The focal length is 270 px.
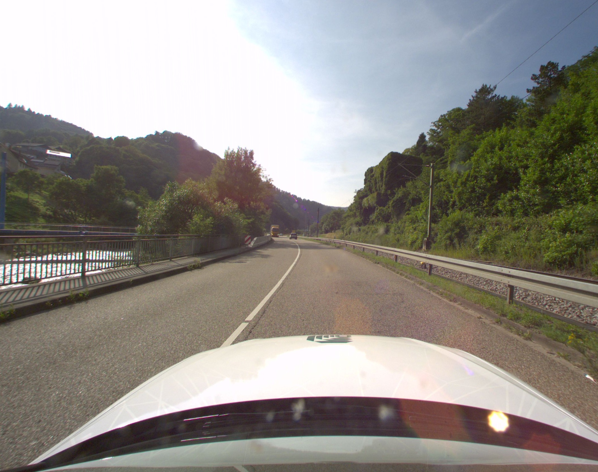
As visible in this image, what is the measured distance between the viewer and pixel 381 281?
8532 millimetres

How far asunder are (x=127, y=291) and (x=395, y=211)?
36.6m

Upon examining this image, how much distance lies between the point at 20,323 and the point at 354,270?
30.5 ft

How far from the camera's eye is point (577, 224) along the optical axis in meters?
10.2

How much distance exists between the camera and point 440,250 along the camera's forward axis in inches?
742

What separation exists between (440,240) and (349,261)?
35.1 feet

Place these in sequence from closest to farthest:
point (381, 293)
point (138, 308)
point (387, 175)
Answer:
point (138, 308)
point (381, 293)
point (387, 175)

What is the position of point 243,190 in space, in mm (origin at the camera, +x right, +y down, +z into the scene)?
(-8242, -6883, 42432)

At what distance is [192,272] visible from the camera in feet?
36.8

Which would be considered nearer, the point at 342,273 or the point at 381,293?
the point at 381,293

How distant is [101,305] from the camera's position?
6.27 metres

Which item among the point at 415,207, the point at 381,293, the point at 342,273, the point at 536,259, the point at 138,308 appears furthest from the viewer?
the point at 415,207

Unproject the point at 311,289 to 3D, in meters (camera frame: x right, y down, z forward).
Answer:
(0.36, 1.44, 7.43)

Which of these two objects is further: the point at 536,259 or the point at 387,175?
the point at 387,175

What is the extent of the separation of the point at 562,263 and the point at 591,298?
916 centimetres

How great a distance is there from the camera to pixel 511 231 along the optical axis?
13.8m

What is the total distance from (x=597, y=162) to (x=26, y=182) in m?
121

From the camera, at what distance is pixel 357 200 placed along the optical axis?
61.9 meters

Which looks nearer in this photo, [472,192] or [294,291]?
[294,291]

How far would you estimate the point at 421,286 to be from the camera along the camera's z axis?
24.4 ft

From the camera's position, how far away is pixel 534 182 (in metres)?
14.7

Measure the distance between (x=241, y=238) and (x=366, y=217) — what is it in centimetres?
3933

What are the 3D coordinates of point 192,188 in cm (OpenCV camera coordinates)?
(-796, -354, 2149)
